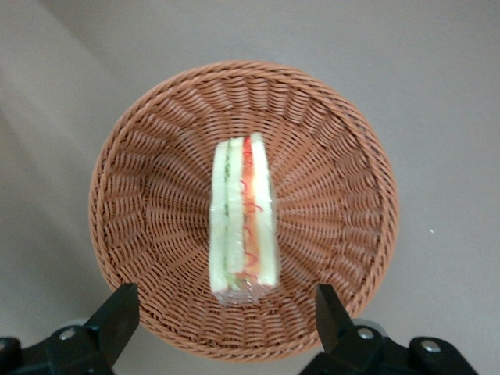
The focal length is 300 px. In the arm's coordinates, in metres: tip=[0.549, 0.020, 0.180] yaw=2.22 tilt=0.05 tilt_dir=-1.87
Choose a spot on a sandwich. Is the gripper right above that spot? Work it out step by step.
Sandwich: at (244, 215)
Going straight down, the gripper lands at: (237, 254)
Offset right in the image ≈ 0.004 m
Offset up in the image ≈ 0.023 m
Image right, in the arm's axes = (cos(yaw), sin(yaw)) = (cos(2.22), sin(2.22)) = (-0.605, 0.797)
Image up, in the arm's axes = (-sin(yaw), cos(yaw)) = (-0.797, -0.605)
Move = offset right × image right + offset up × image up = 0.004 × (-0.605, 0.797) + 0.023 × (-0.797, -0.605) = (-0.021, -0.011) m
Goal = tip + move = (0.549, 0.020) + (-0.021, -0.011) = (0.528, 0.009) m
Length of the move = √((-0.021)² + (-0.011)²) = 0.024 m
Lined up (within 0.02 m)? 0.024 ≥ 0.02, so no
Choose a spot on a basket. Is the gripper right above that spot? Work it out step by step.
Basket: at (157, 203)
Going straight down, the gripper lands at: (237, 254)
Offset right in the image ≈ -0.093 m
Offset up in the image ≈ 0.021 m
Image right, in the arm's axes = (cos(yaw), sin(yaw)) = (cos(2.22), sin(2.22)) = (-0.605, 0.797)
Image up, in the arm's axes = (-sin(yaw), cos(yaw)) = (-0.797, -0.605)
Move = offset right × image right + offset up × image up = -0.093 × (-0.605, 0.797) + 0.021 × (-0.797, -0.605) = (0.040, -0.087) m
Goal = tip + move = (0.549, 0.020) + (0.040, -0.087) = (0.589, -0.067) m
Length of the move = √(0.040² + (-0.087)²) = 0.096 m
Lined up (within 0.02 m)? 0.096 ≥ 0.02, so no
